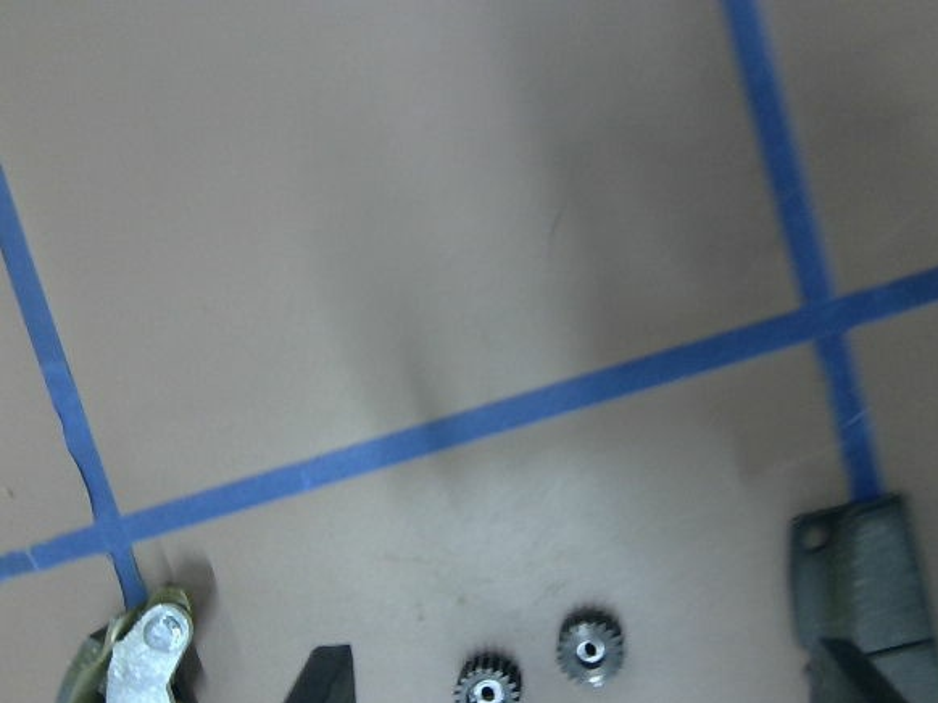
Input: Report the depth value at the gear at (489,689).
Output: approximately 25.5 centimetres
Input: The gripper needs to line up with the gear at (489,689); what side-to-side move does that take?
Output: 2.4 centimetres to the left
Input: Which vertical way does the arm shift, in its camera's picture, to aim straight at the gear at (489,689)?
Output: down
